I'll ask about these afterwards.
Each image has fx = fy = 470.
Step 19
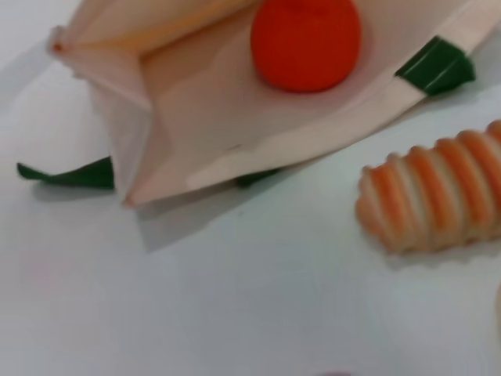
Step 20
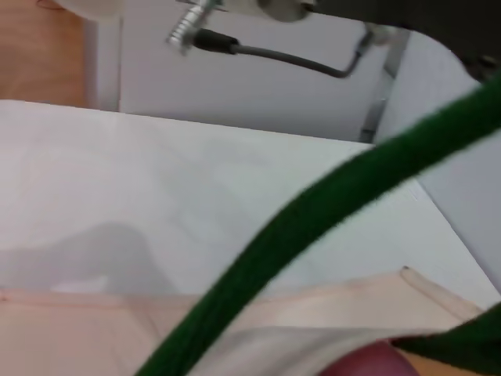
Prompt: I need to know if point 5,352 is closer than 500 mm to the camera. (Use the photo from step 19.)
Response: Yes

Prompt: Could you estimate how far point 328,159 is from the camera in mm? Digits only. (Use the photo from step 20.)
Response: 664

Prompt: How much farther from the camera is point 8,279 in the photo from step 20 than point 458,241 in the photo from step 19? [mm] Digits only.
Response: 131

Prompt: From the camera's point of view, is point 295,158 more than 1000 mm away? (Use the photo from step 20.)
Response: No

